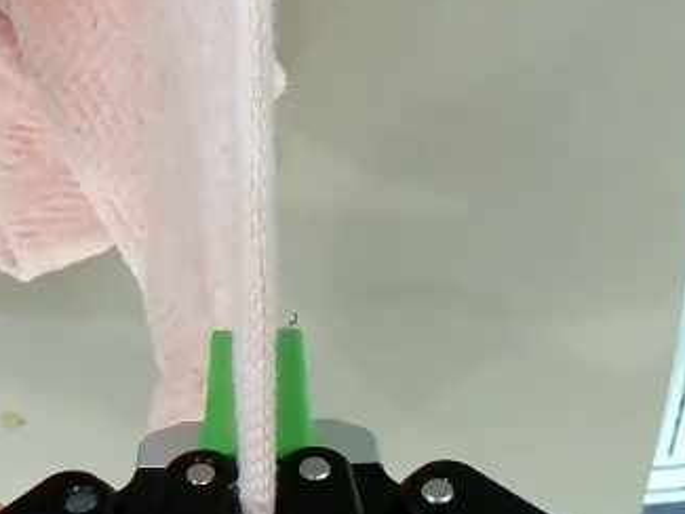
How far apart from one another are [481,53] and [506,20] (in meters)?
0.027

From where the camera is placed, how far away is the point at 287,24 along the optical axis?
45.1cm

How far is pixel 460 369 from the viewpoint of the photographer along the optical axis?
526 millimetres

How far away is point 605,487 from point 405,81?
0.350 meters

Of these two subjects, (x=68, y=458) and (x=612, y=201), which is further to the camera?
(x=68, y=458)

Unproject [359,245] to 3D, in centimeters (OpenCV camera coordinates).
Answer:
(1.1, -0.7, 49.7)

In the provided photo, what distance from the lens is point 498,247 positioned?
498 mm

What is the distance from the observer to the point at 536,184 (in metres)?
0.485

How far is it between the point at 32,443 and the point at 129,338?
0.427ft

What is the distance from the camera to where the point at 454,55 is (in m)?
0.459

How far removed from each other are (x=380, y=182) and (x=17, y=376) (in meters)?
0.301

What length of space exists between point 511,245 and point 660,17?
0.589 feet

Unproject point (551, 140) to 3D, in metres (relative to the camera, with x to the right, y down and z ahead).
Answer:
(0.135, -0.073, 0.476)

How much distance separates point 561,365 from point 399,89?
8.90 inches

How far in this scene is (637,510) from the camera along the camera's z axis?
0.570 metres

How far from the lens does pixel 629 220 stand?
494 mm

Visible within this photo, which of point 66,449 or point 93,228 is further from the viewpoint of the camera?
point 66,449

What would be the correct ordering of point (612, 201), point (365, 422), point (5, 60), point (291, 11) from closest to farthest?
point (5, 60), point (291, 11), point (612, 201), point (365, 422)

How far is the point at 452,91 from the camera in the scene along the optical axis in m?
0.466

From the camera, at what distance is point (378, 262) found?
0.501m

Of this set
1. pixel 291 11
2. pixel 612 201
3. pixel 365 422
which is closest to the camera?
pixel 291 11

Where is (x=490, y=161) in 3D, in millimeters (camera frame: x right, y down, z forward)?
(95, -60, 480)

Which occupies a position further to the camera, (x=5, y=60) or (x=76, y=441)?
(x=76, y=441)
